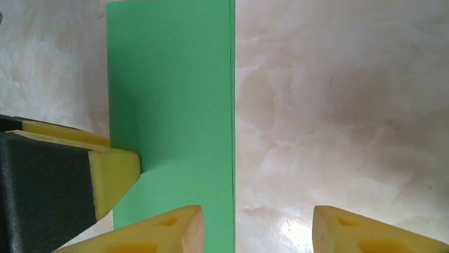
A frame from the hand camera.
the green paper sheet near column 171, row 46 left-right offset	Left by 0.047 m
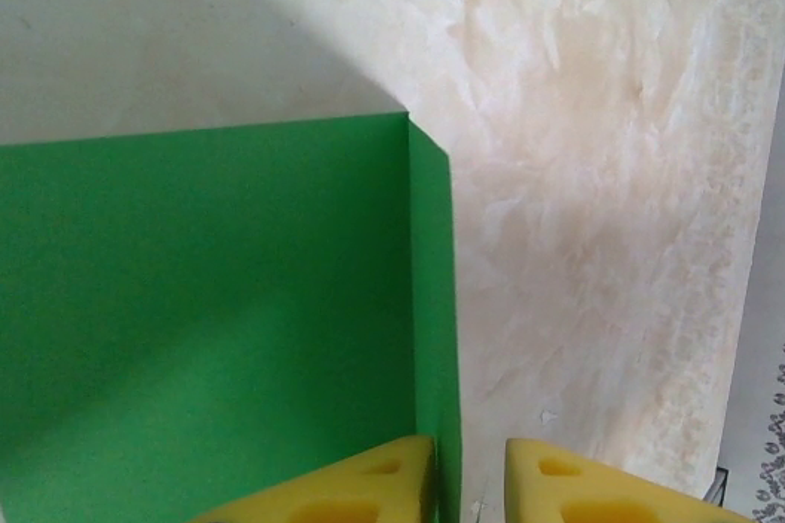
the green paper near column 229, row 321 left-right offset	Left by 0.047 m
